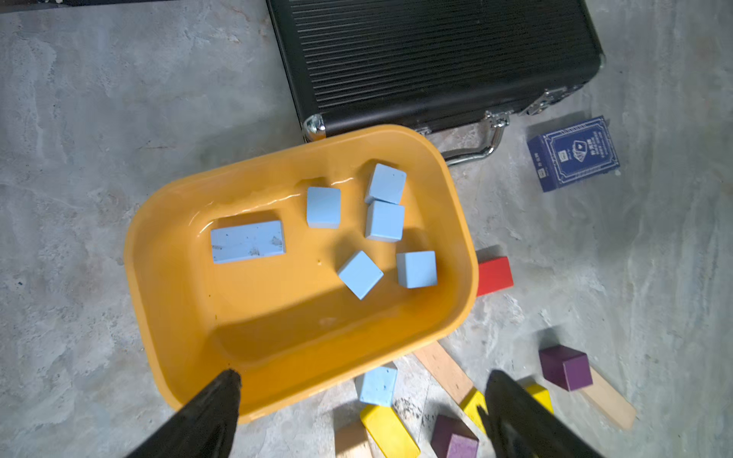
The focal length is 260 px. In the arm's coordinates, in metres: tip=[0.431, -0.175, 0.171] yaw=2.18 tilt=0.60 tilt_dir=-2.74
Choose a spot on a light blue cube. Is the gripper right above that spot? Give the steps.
Light blue cube: at (416, 264)
Where the gripper would land: (339, 308)
Offset right in the picture ≈ 0.069 m
Offset up in the picture ≈ 0.040 m
Picture right, in the arm's axes = (cos(yaw), sin(yaw)) = (cos(2.18), sin(2.18)) = (-0.572, 0.820)
Picture up, in the arm's axes = (-sin(yaw), cos(yaw)) = (-0.820, -0.572)
Move = offset right × picture right + offset up × picture up = 0.069 × (-0.572, 0.820) + 0.040 × (-0.820, -0.572) = (-0.072, 0.034) m
Target = tip + move = (0.431, -0.175) + (-0.072, 0.034) = (0.359, -0.141) m
Length of the move = √((-0.072)² + 0.034²) = 0.080 m
Lined up (within 0.02 m)? 0.080 ≥ 0.02, so no
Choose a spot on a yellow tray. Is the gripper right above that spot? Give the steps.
Yellow tray: at (268, 317)
Where the gripper would land: (339, 308)
Offset right in the picture ≈ -0.066 m
Offset up in the picture ≈ -0.005 m
Picture right, in the arm's axes = (cos(yaw), sin(yaw)) = (cos(2.18), sin(2.18)) = (-0.572, 0.820)
Picture up, in the arm's axes = (-sin(yaw), cos(yaw)) = (-0.820, -0.572)
Move = offset right × picture right + offset up × picture up = -0.066 × (-0.572, 0.820) + (-0.005) × (-0.820, -0.572) = (0.042, -0.051) m
Target = tip + move = (0.431, -0.175) + (0.042, -0.051) = (0.473, -0.226) m
Length of the move = √(0.042² + (-0.051)²) = 0.066 m
Lined up (within 0.02 m)? 0.066 ≥ 0.02, so no
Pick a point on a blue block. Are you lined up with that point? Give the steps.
Blue block: at (253, 241)
Where the gripper would land: (339, 308)
Offset right in the picture ≈ -0.078 m
Offset up in the picture ≈ 0.060 m
Picture right, in the arm's axes = (cos(yaw), sin(yaw)) = (cos(2.18), sin(2.18)) = (-0.572, 0.820)
Picture up, in the arm's axes = (-sin(yaw), cos(yaw)) = (-0.820, -0.572)
Move = offset right × picture right + offset up × picture up = -0.078 × (-0.572, 0.820) + 0.060 × (-0.820, -0.572) = (-0.005, -0.098) m
Target = tip + move = (0.431, -0.175) + (-0.005, -0.098) = (0.426, -0.273) m
Length of the move = √((-0.005)² + (-0.098)²) = 0.098 m
Lined up (within 0.02 m)? 0.098 ≥ 0.02, so no
